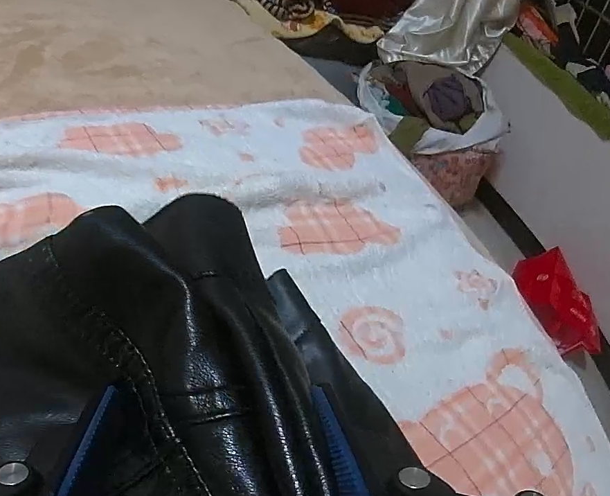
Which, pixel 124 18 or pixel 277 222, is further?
pixel 124 18

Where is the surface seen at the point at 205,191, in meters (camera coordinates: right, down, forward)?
(-0.096, -0.057, 0.412)

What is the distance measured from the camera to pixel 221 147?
0.500 m

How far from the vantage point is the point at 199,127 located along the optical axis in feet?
1.708

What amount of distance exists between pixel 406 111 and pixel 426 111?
68 millimetres

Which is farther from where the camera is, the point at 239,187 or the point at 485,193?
the point at 485,193

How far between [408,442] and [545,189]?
5.108 ft

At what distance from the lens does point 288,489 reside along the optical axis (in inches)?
3.51

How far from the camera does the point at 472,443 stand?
32.2 centimetres

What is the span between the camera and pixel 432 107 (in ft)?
4.544

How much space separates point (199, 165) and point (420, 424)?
0.342 meters

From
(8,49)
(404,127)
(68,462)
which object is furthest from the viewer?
(404,127)

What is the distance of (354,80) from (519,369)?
4.416 ft

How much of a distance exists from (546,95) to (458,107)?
45.8cm

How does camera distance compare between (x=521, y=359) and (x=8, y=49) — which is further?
(x=8, y=49)

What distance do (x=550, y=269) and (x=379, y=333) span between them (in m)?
1.220

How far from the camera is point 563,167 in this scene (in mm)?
1432

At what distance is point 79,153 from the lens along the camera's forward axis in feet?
1.288

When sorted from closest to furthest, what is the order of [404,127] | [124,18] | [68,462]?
1. [68,462]
2. [124,18]
3. [404,127]

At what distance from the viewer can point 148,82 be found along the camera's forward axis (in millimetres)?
577

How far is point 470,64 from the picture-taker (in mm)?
1576

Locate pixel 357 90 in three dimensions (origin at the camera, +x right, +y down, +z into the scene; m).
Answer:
(0.209, -0.569, 1.477)

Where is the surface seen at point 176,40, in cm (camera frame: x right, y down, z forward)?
(-23.1, -41.6, 74.6)
